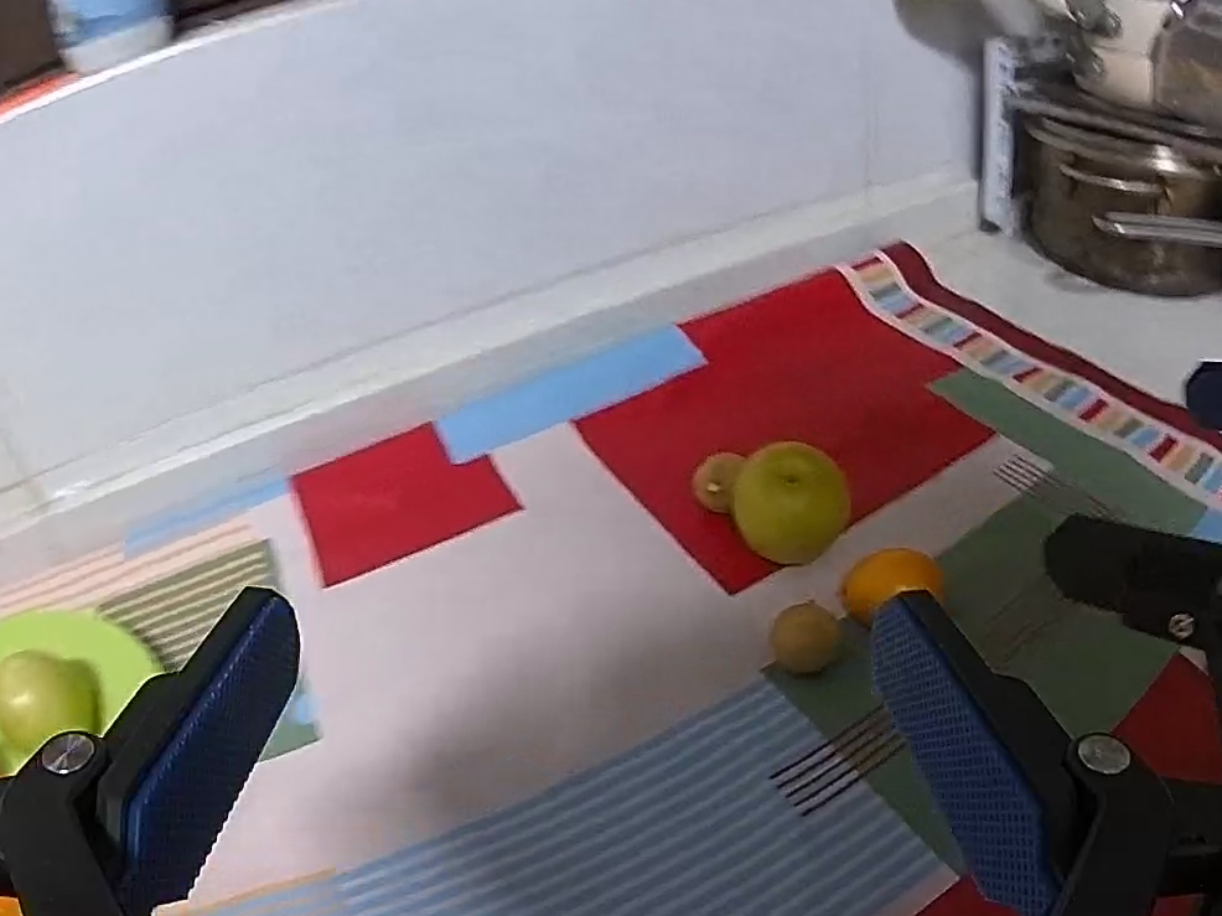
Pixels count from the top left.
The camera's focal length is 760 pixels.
**Quick one: depth of the smaller yellowish fruit at pixel (803,631)? Say it as you would aloud.**
twenty-five centimetres

**Check whether the width of the green apple at pixel (790,497) is under 2.5 centimetres. True or false?**
false

**Distance of the green apple at pixel (790,497) from the lens? Say it as you would aloud.**
twenty-nine centimetres

